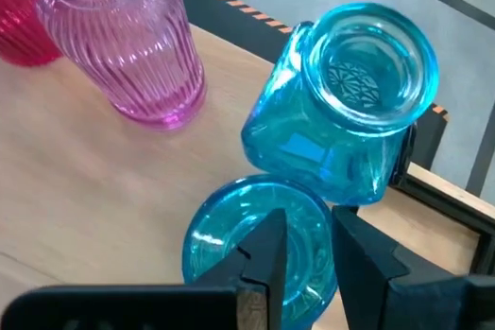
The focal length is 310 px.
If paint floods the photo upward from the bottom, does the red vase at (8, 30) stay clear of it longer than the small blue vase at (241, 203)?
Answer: yes
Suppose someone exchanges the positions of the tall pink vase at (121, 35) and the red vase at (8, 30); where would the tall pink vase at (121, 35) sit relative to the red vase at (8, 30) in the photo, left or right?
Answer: left
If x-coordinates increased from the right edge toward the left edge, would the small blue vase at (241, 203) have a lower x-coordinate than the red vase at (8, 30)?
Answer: yes
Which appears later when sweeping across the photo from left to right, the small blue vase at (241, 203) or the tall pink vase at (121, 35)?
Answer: the small blue vase
